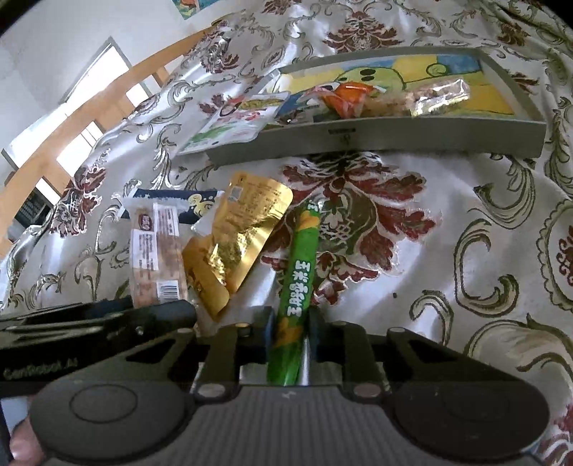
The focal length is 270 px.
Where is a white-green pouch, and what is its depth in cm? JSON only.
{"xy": [229, 125], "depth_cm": 26.0}
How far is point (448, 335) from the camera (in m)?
0.115
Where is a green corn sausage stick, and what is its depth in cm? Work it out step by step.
Position in the image: (299, 272)
Edge pixels: (281, 291), (311, 296)
Apparent size = sqrt((311 - 281)^2 + (296 - 291)^2) = 30 px
Real size ≈ 1.6 cm
Distance from the camera = focal length * real size / apparent size = 270 * 1.6 / 30 = 14.4 cm
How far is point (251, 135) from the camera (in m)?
0.231
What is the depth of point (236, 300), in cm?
17.3
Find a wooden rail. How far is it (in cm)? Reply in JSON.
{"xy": [118, 85], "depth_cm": 46.9}
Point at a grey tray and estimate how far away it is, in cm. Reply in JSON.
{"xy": [358, 138], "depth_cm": 20.6}
